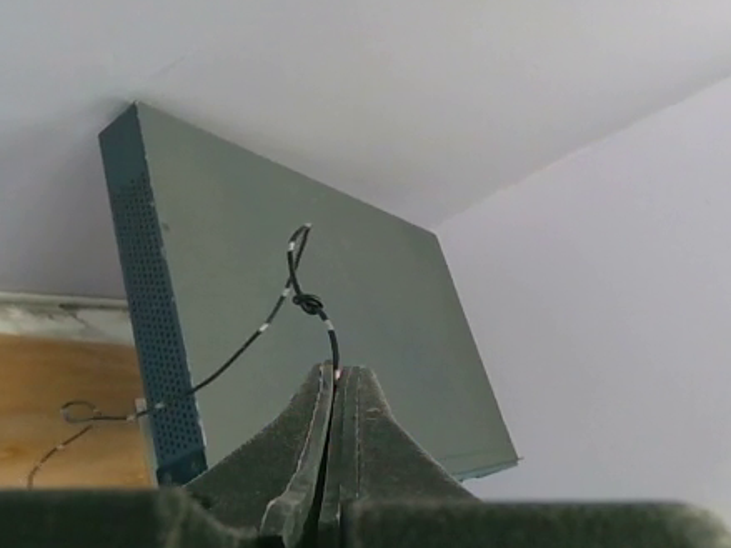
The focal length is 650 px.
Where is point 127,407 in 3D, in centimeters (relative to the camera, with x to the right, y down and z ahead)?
(-25.4, 14.2, 69.1)

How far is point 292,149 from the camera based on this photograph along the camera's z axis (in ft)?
1.927

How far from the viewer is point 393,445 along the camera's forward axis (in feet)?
0.305

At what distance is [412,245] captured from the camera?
2.414ft

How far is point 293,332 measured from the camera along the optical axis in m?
0.480

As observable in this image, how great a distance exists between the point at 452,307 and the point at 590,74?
0.935ft

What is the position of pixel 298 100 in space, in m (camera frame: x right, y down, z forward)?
(-0.052, -0.136, 0.519)

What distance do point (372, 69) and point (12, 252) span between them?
0.359 m

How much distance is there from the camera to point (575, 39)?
56.8 centimetres

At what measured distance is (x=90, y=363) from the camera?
0.674 meters

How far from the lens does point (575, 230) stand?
0.831m

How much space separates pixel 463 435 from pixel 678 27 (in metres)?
0.434

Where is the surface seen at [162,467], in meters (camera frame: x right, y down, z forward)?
(-0.118, 0.113, 0.376)

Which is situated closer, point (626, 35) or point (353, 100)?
point (353, 100)

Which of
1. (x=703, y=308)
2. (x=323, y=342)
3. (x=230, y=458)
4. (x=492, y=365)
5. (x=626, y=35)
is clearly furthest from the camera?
(x=492, y=365)

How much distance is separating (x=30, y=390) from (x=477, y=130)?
1.656 ft

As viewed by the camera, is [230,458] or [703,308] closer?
[230,458]

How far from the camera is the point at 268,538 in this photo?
0.141 feet

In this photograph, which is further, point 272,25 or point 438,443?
point 438,443

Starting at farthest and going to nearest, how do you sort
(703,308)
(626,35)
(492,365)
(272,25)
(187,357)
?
(492,365) > (703,308) > (626,35) > (272,25) > (187,357)

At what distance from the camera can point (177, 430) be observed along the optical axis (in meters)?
0.377

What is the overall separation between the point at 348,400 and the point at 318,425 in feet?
0.041

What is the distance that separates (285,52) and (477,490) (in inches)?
24.70
